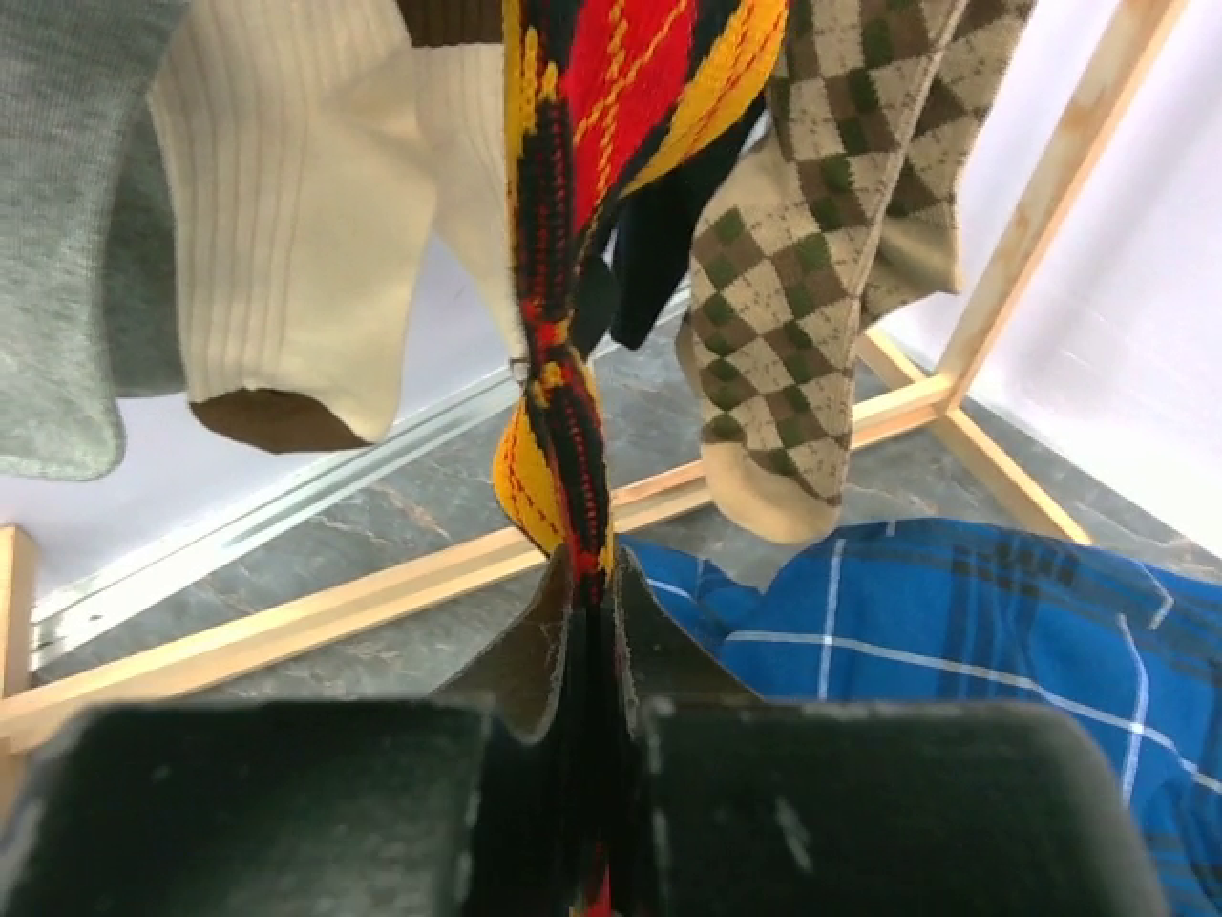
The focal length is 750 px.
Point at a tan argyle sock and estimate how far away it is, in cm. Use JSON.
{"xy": [833, 218], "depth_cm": 23.8}
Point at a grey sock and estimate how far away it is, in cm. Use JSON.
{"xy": [79, 58], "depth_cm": 14.7}
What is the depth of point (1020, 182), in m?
0.49
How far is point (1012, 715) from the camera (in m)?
0.03
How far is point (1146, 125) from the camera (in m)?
0.43
